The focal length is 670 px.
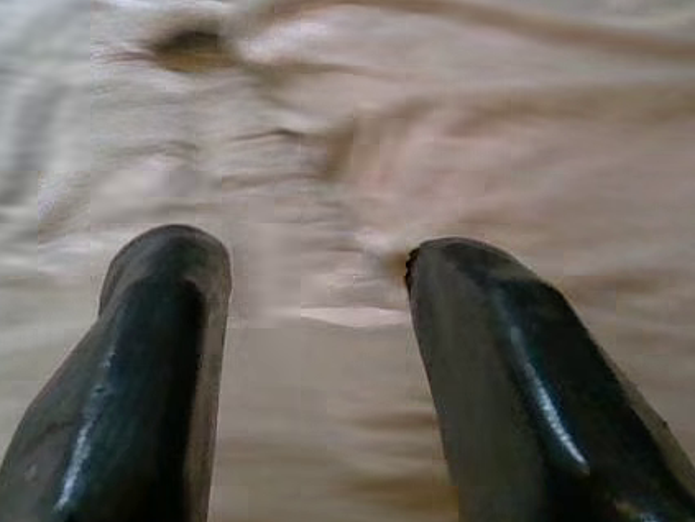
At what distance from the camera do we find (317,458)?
1.253 ft

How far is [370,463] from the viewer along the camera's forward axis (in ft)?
1.265

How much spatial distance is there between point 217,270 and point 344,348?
13.51 inches

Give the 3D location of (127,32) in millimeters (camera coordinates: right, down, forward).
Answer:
(-217, -226, 624)

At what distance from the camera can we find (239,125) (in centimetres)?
56.3

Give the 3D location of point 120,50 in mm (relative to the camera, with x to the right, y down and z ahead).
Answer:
(-221, -206, 617)

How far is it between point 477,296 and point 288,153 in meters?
0.476

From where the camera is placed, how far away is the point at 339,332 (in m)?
0.435

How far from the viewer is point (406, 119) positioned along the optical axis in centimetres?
41.0

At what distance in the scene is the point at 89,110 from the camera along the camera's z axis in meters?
0.562

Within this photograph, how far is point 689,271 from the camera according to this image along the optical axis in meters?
0.349

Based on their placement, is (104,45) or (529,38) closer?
(529,38)

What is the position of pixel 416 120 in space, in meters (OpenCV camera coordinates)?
(0.042, -0.087, 0.409)

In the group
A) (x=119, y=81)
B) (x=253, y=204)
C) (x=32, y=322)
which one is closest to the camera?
(x=32, y=322)

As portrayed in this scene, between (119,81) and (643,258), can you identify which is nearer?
(643,258)

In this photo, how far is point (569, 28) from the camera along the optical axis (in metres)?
0.464

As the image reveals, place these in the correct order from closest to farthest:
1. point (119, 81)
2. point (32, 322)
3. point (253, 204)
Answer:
point (32, 322)
point (253, 204)
point (119, 81)

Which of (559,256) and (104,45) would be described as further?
(104,45)

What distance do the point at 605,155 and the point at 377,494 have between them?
23.6 cm

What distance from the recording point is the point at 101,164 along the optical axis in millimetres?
522

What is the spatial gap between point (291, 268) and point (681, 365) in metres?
0.248

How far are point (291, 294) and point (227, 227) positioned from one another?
7.9 centimetres

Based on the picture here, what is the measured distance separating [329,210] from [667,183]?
0.230 m
